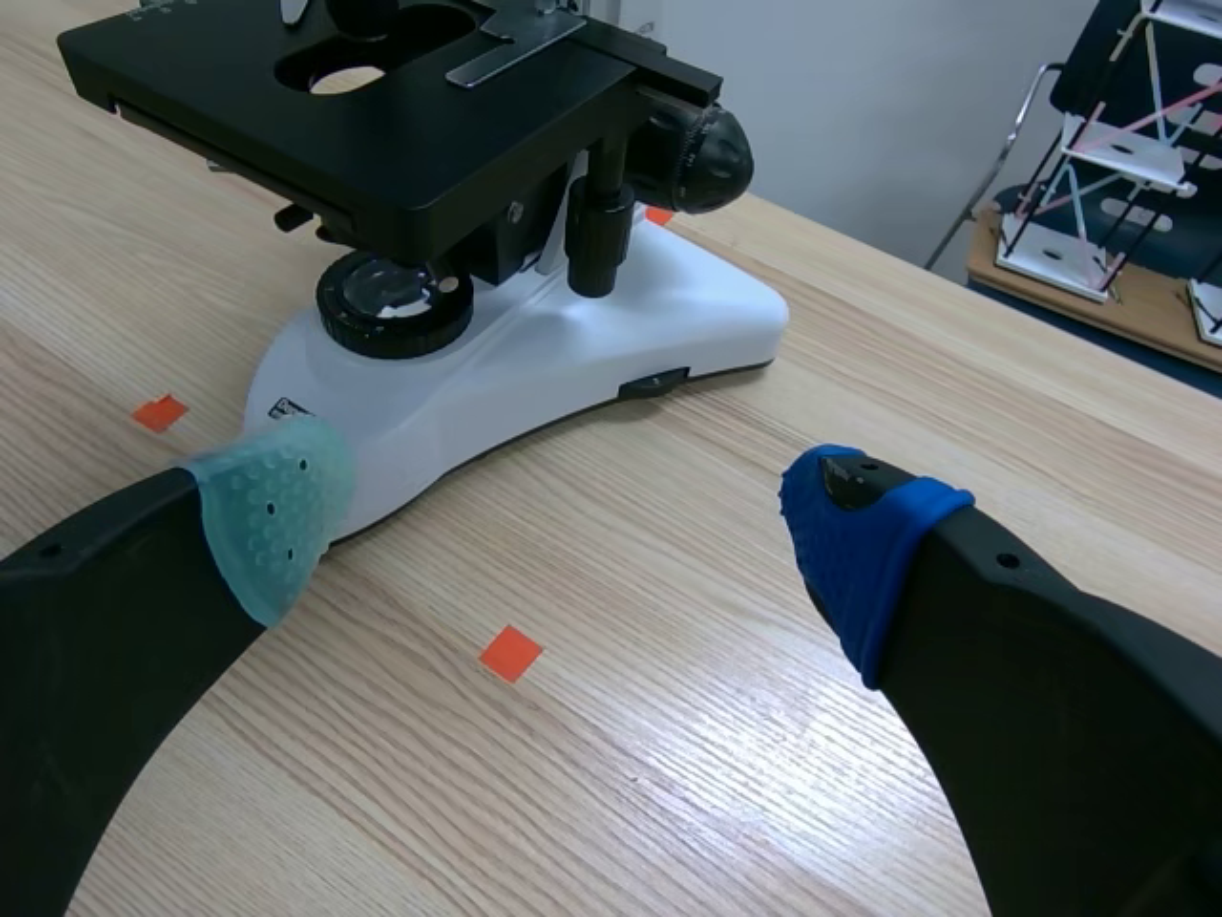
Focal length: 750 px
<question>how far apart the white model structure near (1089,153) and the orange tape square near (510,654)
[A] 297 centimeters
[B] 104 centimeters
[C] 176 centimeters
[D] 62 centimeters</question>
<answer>[B] 104 centimeters</answer>
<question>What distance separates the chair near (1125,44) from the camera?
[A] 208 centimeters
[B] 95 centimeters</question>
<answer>[B] 95 centimeters</answer>
